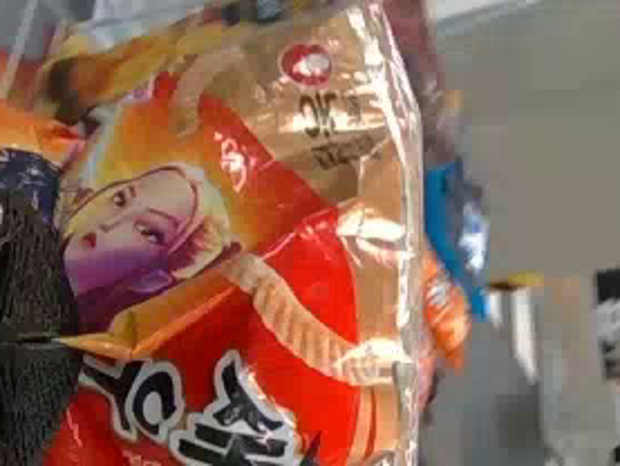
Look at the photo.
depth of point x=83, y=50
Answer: 528 mm.
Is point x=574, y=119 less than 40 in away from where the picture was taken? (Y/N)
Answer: N.
